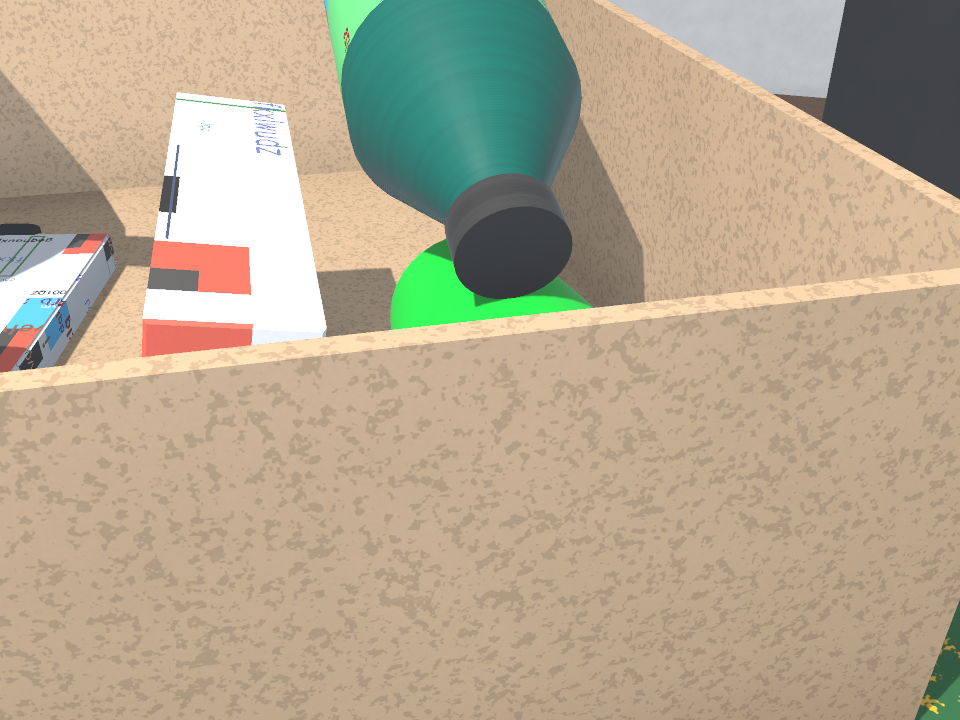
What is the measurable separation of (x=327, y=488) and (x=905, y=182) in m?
0.134

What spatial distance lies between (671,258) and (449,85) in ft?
0.354

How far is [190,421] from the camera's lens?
134 mm

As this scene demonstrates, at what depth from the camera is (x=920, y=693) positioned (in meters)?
0.215

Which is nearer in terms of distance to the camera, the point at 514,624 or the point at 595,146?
the point at 514,624

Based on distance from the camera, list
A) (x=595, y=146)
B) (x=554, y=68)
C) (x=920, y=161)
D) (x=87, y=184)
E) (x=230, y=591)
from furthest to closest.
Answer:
(x=920, y=161), (x=87, y=184), (x=595, y=146), (x=554, y=68), (x=230, y=591)

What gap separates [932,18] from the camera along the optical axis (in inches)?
24.01

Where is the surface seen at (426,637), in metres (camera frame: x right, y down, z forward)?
(-0.010, 0.050, 0.168)

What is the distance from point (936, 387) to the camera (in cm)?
16.5

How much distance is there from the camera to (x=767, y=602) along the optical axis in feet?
0.607

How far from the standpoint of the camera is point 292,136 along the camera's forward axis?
51.3cm

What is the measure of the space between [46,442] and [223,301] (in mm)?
74

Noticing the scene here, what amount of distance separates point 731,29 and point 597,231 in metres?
3.100

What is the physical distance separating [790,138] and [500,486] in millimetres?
132

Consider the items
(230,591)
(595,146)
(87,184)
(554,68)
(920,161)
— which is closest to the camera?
(230,591)

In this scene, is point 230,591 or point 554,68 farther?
point 554,68

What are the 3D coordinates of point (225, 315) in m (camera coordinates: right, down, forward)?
(-0.053, -0.009, 0.196)

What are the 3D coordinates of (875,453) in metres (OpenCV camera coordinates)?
(0.072, 0.017, 0.170)

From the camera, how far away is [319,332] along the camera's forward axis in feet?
0.651

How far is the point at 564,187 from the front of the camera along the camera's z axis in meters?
0.418

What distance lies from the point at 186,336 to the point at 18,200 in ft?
1.178

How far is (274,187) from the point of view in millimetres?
265
